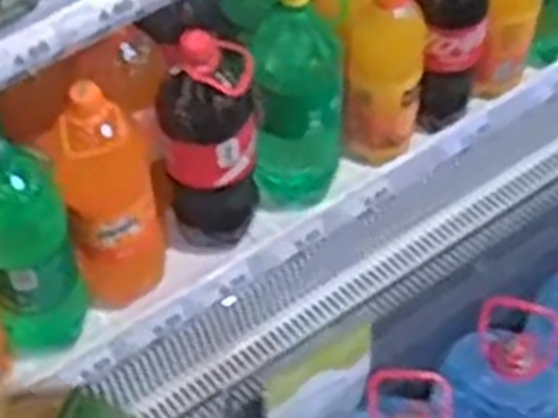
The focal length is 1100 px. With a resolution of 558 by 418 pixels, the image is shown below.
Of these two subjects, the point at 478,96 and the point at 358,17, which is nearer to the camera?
the point at 358,17

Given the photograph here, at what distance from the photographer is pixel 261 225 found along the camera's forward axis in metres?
1.29

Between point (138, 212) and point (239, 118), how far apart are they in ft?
0.48

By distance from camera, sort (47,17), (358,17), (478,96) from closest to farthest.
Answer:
1. (47,17)
2. (358,17)
3. (478,96)

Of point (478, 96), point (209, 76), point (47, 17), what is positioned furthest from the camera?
point (478, 96)

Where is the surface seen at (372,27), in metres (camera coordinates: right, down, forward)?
(0.104, -0.203, 1.232)

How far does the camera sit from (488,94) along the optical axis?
1.37 meters

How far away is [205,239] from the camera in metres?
1.27

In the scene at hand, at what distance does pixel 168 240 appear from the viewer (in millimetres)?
1247

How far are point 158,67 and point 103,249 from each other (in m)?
0.20

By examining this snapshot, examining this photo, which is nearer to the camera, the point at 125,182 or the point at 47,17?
the point at 47,17

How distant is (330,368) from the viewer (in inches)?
48.19

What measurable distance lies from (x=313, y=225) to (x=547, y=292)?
15.13 inches

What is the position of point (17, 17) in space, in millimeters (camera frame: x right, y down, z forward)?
(-229, -168, 944)

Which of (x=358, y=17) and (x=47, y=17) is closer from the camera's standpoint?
(x=47, y=17)

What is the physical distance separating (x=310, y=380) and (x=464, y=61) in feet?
1.30

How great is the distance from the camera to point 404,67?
1.25 meters

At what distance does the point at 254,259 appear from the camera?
1288mm

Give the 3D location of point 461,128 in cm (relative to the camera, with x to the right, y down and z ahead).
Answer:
(22.4, -10.0, 137.6)

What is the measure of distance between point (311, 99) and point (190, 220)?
193mm

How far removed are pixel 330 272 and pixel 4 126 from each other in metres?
0.45

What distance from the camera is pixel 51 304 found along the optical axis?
1.12 metres

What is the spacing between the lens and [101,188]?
3.571 ft
